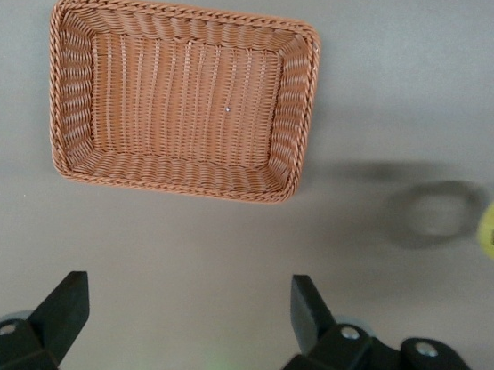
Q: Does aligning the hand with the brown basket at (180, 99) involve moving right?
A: no
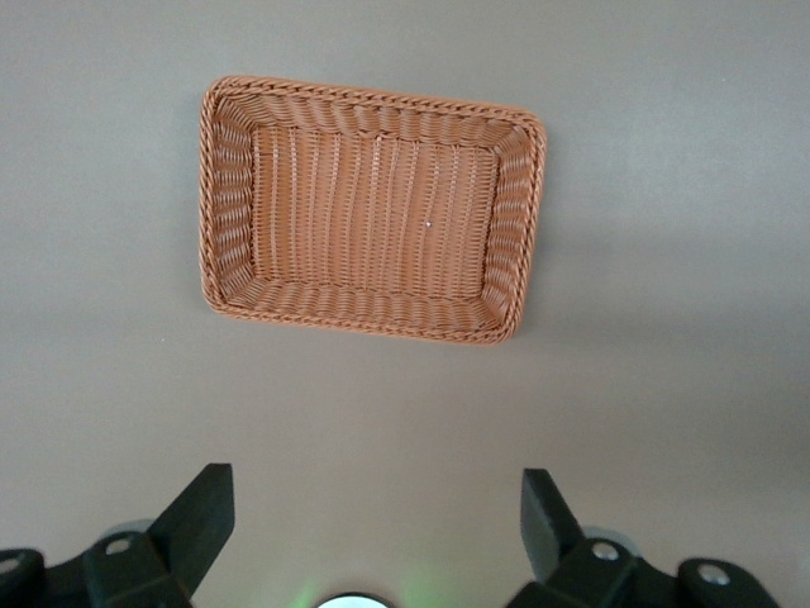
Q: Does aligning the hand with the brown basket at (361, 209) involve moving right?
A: no
